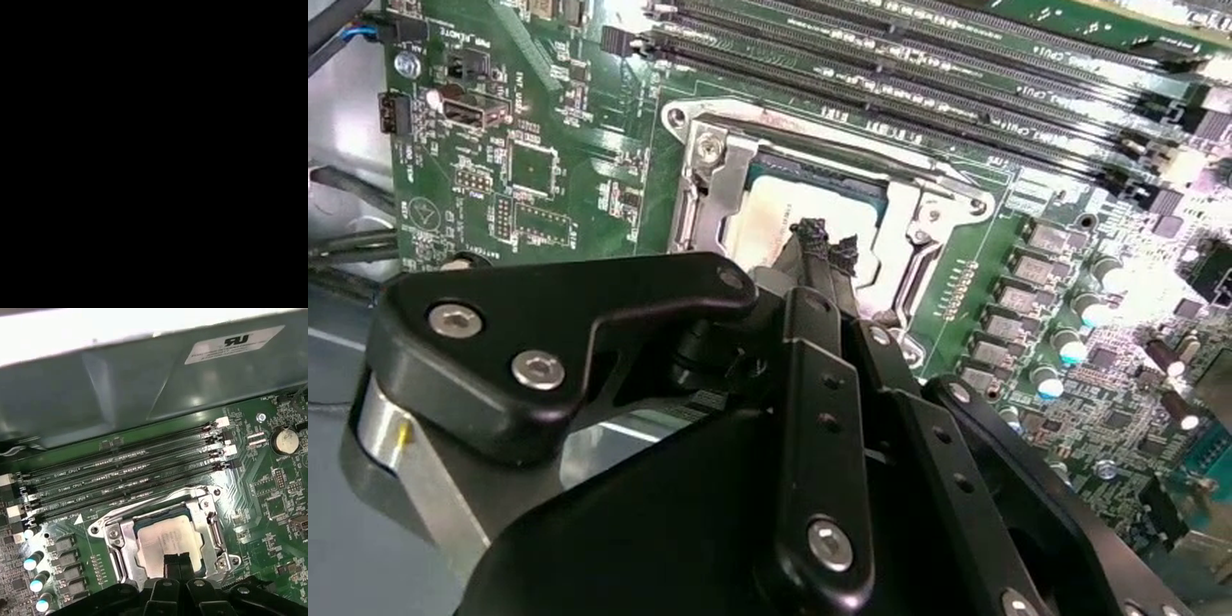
(1) How much distance separates the camera from the silver cpu cover near (122, 543)?
Solution: From the look of it, the silver cpu cover near (122, 543) is 18.1 cm from the camera.
(2) How far is the surface at (235, 574) from me, looking through this camera?
Solution: The z-distance from the camera to the surface at (235, 574) is 19.4 cm.
(3) Can you see whether the surface at (140, 362) or the surface at (231, 531) is farther from the camera?
Solution: Seen from the camera, of the surface at (140, 362) and the surface at (231, 531) the further one is the surface at (231, 531).
(4) How far does the camera sit from the surface at (60, 423)?
Solution: The distance from the camera to the surface at (60, 423) is 13.3 cm.
